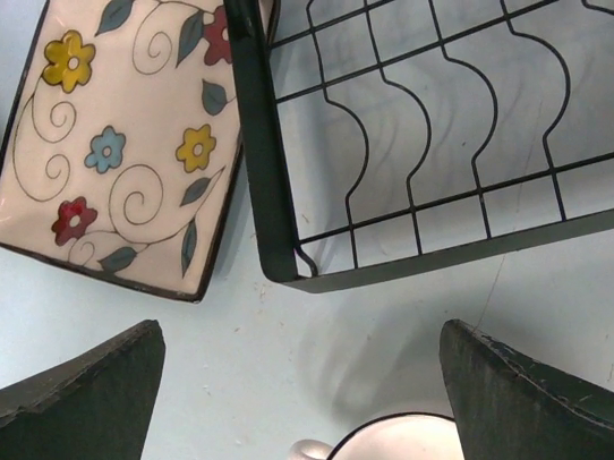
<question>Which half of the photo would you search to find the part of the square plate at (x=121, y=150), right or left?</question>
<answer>left</answer>
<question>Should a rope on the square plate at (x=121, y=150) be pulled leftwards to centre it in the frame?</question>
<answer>no</answer>
